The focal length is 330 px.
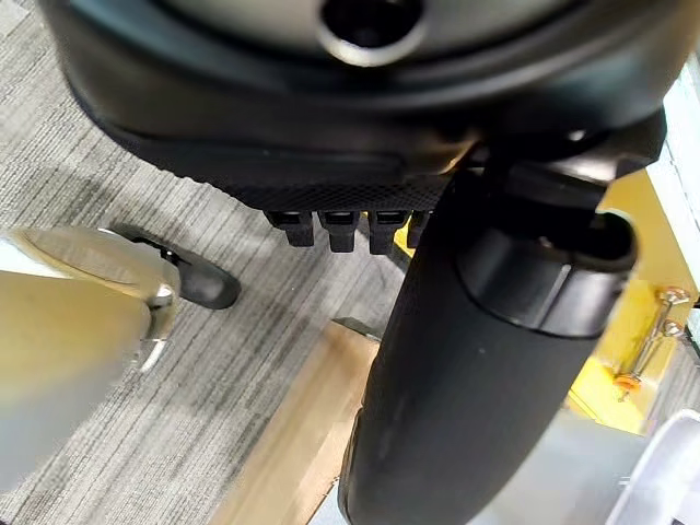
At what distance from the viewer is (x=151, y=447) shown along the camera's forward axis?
1.719 ft

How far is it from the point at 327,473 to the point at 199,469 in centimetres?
25.8

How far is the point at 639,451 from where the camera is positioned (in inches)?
9.32

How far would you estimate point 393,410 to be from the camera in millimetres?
91

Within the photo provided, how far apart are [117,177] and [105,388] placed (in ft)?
1.339

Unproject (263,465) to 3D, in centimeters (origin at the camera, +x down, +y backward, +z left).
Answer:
(30.8, -54.8, 16.9)

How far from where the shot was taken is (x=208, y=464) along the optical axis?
1.836 feet

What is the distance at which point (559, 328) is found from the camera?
6.5 cm

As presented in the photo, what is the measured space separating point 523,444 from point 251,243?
1.757ft

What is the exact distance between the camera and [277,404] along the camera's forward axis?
59.8 centimetres

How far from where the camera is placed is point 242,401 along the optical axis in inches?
22.54

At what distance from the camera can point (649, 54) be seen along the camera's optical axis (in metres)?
0.044

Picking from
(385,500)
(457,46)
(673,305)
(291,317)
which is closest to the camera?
(457,46)

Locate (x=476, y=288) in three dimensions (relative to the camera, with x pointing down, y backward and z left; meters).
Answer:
(0.002, -0.067, -0.022)

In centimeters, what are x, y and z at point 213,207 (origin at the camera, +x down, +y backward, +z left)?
(-11.1, -52.7, 24.2)

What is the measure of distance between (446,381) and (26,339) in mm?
176

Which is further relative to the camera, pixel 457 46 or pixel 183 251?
pixel 183 251

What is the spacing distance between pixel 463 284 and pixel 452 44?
4.1 cm

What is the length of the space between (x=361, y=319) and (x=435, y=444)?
0.577m

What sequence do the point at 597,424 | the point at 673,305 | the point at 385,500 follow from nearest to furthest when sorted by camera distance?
the point at 385,500 → the point at 597,424 → the point at 673,305

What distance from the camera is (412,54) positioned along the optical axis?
0.153ft

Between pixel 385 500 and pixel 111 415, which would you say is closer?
pixel 385 500

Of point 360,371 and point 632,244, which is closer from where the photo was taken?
point 632,244
